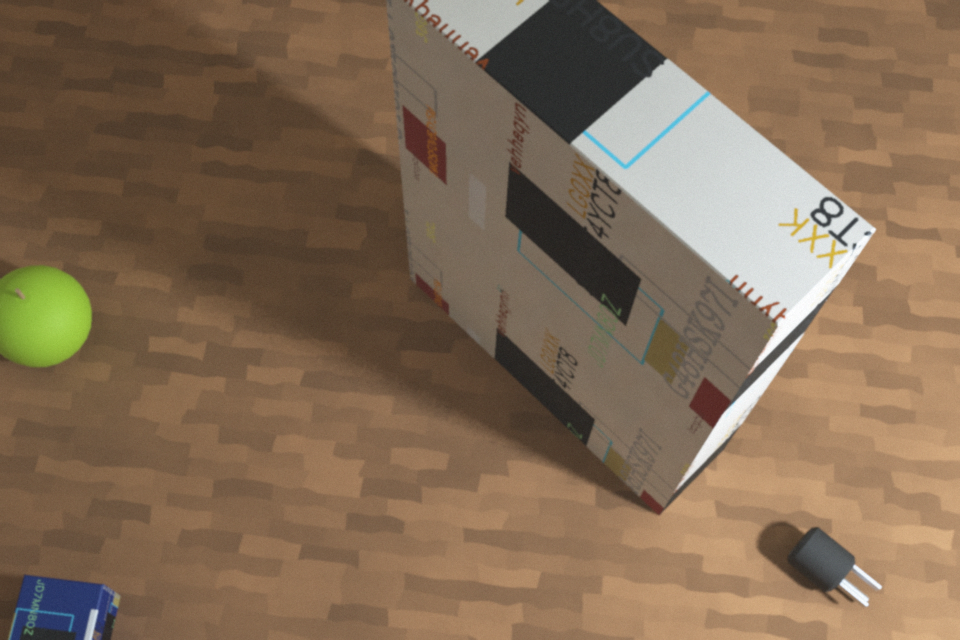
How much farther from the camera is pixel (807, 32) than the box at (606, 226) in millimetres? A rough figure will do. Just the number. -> 349
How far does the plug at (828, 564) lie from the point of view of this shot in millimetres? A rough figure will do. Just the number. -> 690
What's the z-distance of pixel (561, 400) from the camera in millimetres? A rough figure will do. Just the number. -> 718
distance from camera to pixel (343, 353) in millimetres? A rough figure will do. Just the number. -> 763
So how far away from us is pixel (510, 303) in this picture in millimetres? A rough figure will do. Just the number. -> 668
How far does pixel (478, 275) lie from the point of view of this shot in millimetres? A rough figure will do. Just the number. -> 676
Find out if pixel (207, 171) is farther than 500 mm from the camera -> yes
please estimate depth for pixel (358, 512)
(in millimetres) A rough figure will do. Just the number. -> 726
